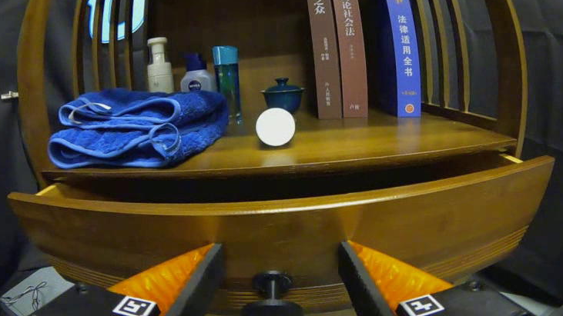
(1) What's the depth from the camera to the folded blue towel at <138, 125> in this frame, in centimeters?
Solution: 20 centimeters.
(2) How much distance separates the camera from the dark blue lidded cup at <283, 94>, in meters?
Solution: 0.38 meters.
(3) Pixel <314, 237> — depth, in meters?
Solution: 0.14 meters.
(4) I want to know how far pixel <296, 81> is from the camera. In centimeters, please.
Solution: 49 centimeters.
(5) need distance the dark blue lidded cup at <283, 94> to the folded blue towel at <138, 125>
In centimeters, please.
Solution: 24 centimeters.
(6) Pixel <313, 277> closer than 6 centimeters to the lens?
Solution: Nope.
